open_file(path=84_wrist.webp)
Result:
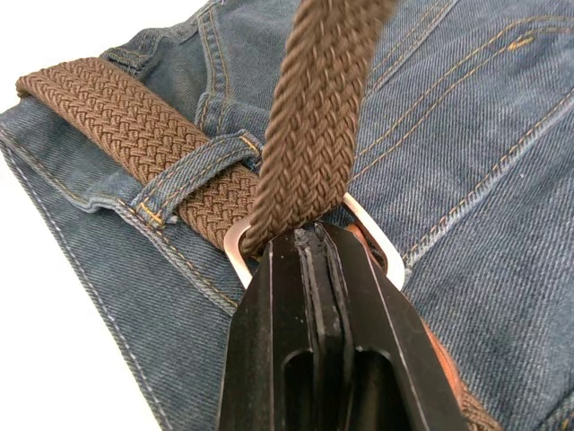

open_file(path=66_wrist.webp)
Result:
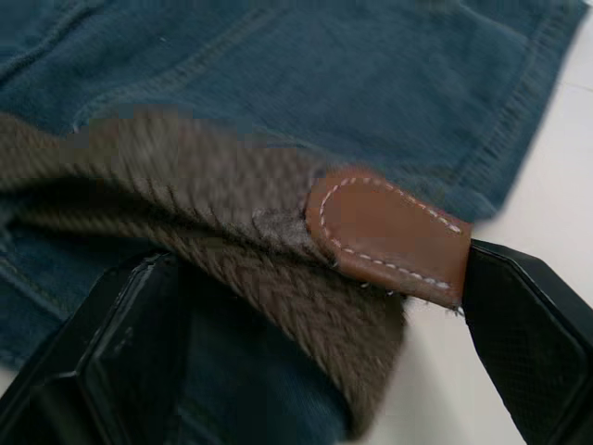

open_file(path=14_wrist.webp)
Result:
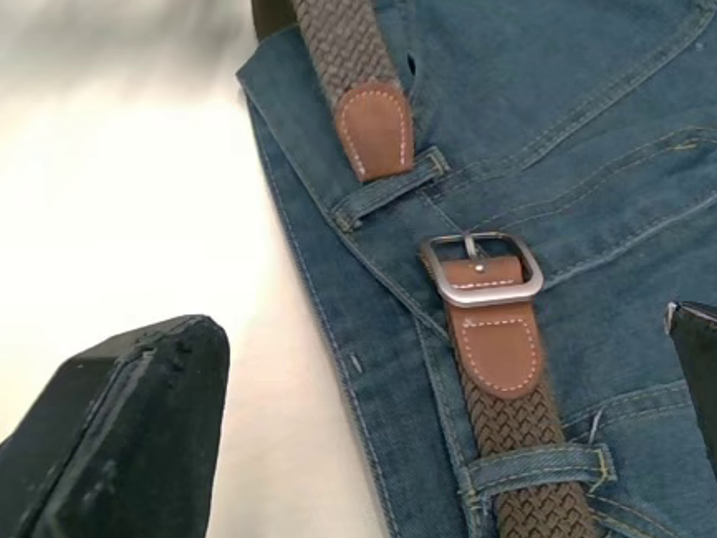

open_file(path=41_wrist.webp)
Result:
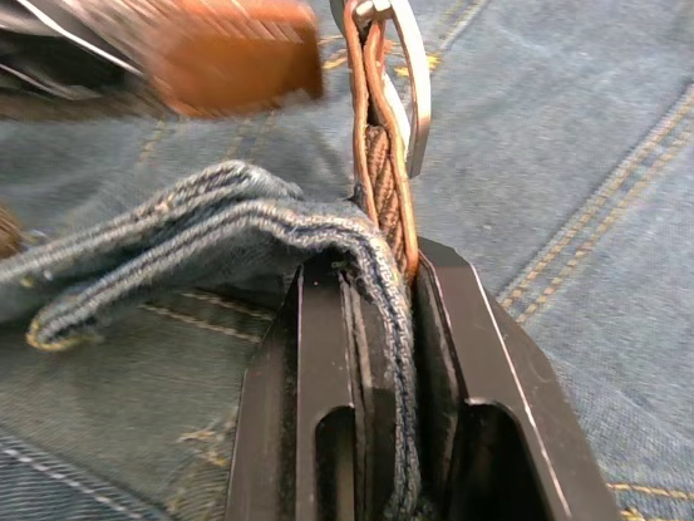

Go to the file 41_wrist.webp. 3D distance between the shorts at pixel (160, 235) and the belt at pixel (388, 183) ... 4.0 cm
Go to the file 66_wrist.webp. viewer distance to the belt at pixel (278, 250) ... 7.9 cm
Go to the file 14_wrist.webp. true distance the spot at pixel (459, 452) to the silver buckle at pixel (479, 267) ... 6.7 cm
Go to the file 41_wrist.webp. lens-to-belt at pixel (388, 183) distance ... 8.2 cm
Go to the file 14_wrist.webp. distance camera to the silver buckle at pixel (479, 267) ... 23.5 cm
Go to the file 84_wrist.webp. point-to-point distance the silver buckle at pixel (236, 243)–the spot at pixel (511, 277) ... 7.8 cm
